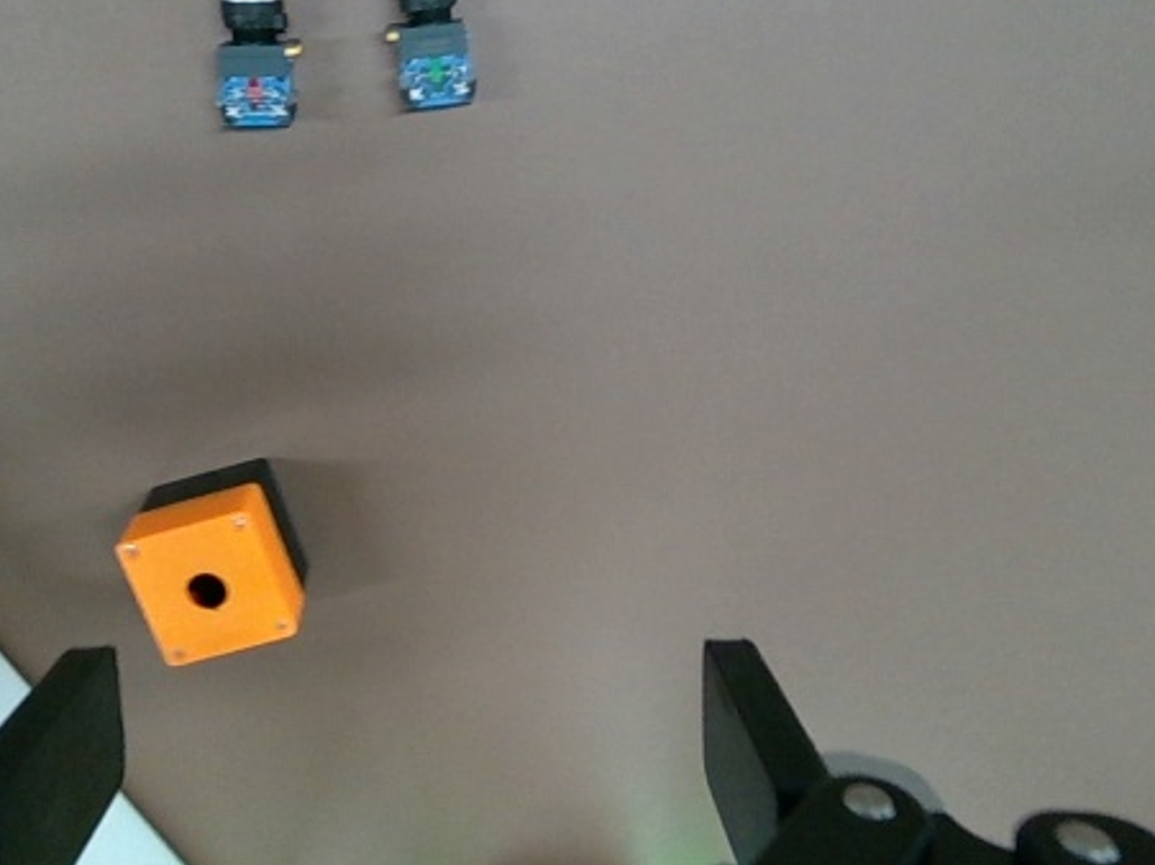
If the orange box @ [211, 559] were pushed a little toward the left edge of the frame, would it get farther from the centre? Yes
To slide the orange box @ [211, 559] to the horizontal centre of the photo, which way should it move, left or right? Right
